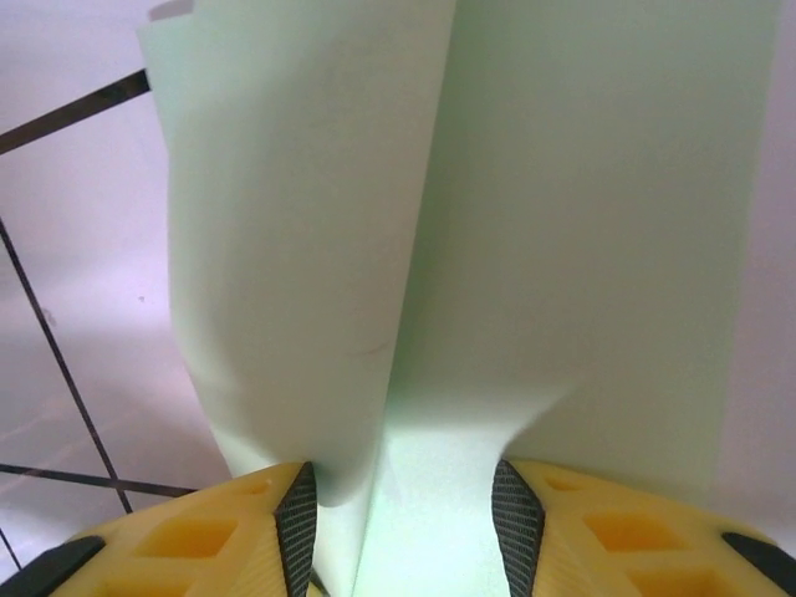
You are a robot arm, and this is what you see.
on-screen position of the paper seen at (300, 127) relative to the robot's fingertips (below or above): above
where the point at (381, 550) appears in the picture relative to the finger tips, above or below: below
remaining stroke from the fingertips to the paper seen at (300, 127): 1.9 centimeters
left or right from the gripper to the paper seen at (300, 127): left
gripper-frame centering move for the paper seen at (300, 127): left 1.8 centimeters, up 6.2 centimeters
